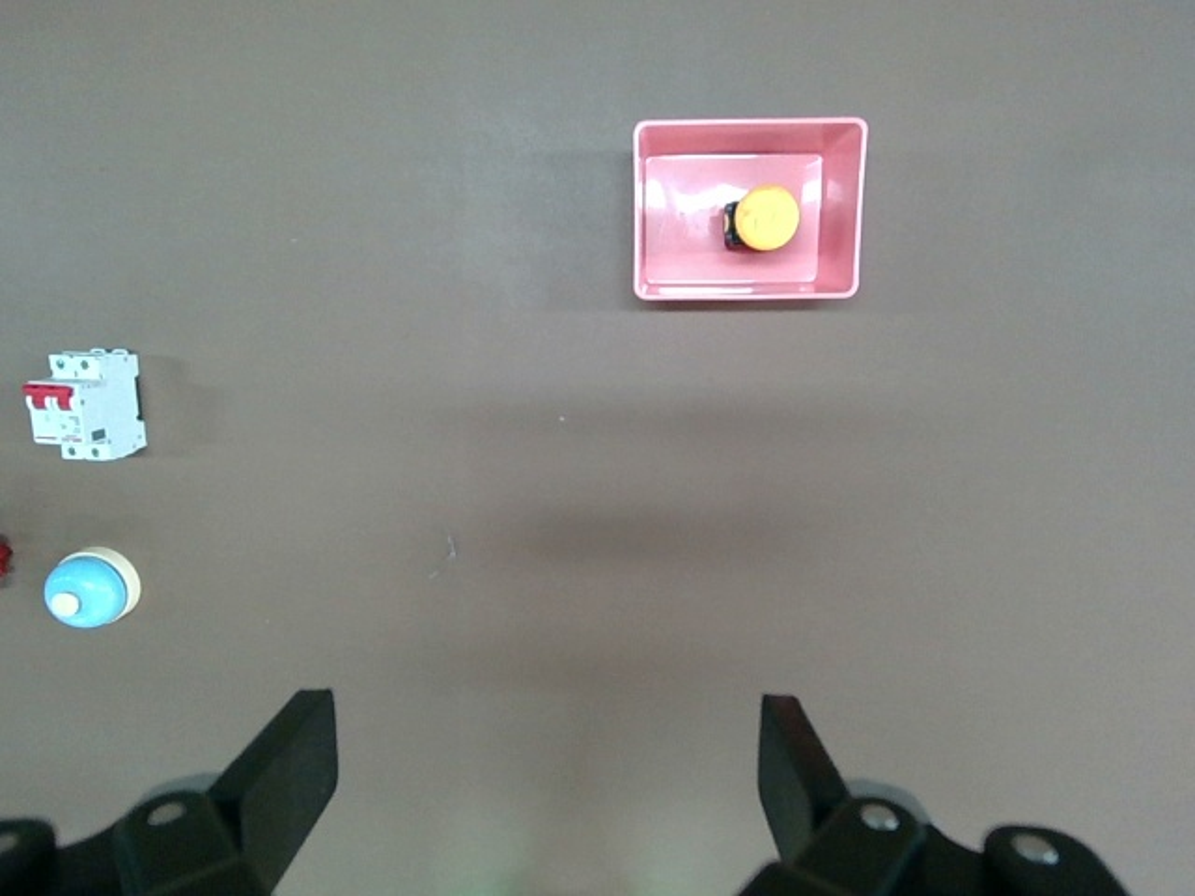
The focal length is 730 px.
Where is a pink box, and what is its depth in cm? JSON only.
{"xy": [695, 167], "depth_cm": 51.1}
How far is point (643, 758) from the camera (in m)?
0.621
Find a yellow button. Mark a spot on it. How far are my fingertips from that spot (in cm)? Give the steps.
Where the fingertips would meet: at (554, 713), depth ~ 16.4 cm
Yellow button: at (766, 215), depth ~ 44.0 cm
Forward = object depth - fingertip depth = 44.0 - 16.4 = 27.6 cm
Right of the fingertips ~ 11.1 cm
Down from the fingertips ~ -20.4 cm
Distance = sqrt(forward**2 + right**2 + down**2) = sqrt(27.6**2 + 11.1**2 + (-20.4)**2) = 36.1 cm
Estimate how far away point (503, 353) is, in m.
0.548
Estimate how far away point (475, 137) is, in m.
0.514
